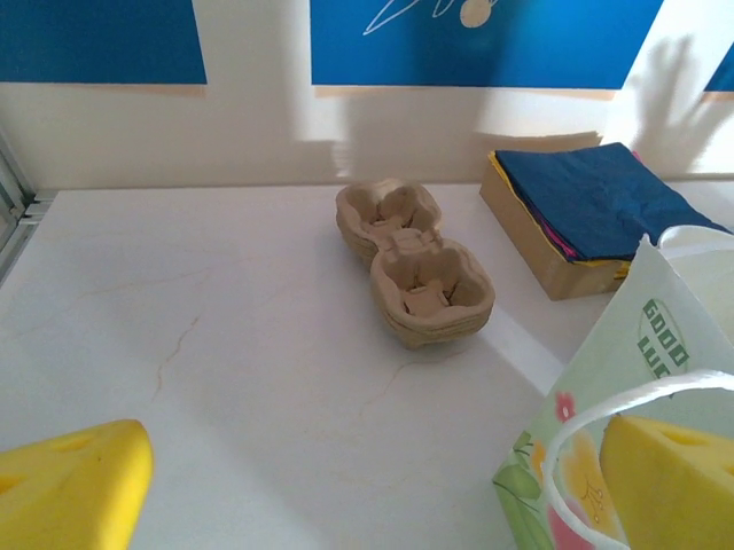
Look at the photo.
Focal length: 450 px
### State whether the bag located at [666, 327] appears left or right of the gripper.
right

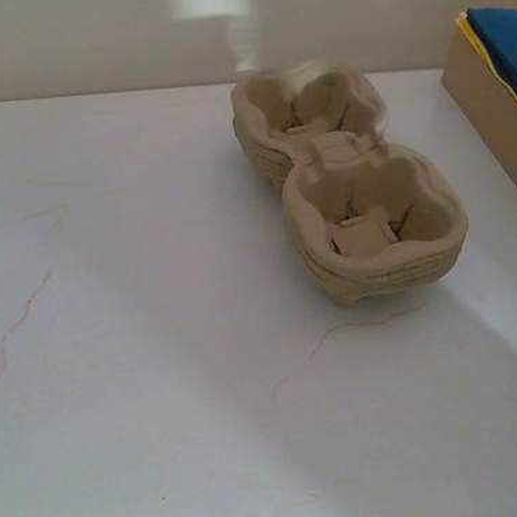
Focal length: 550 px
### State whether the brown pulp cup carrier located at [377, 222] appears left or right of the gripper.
right

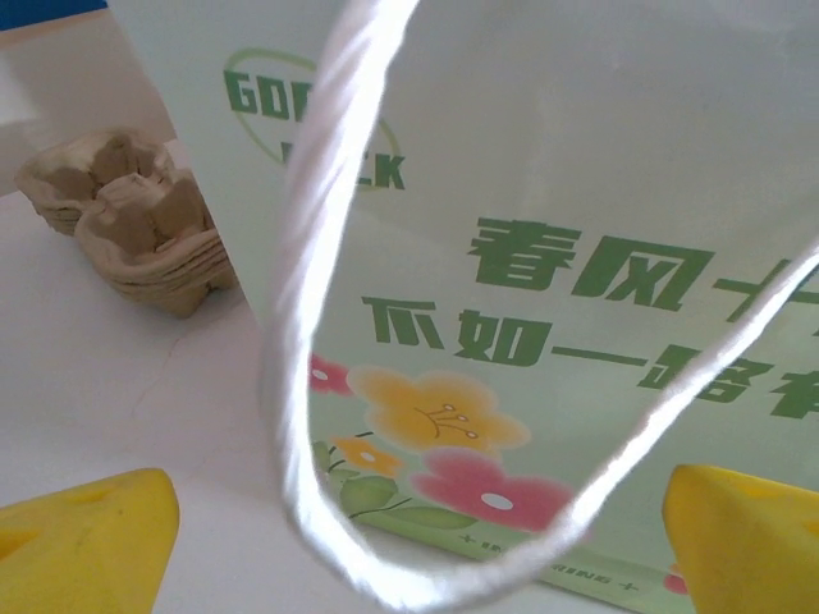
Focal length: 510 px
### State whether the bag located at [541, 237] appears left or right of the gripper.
right

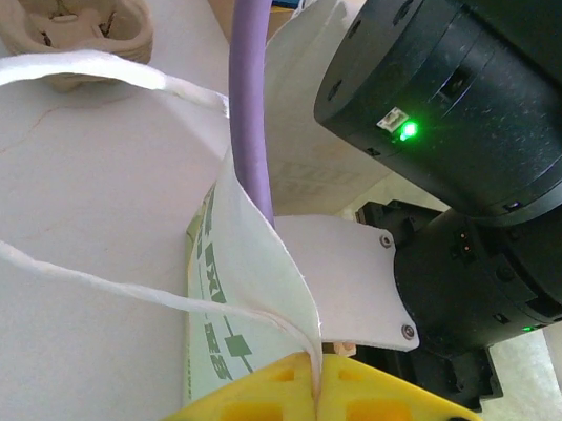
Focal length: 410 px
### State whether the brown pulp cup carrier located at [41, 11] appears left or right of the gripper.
left

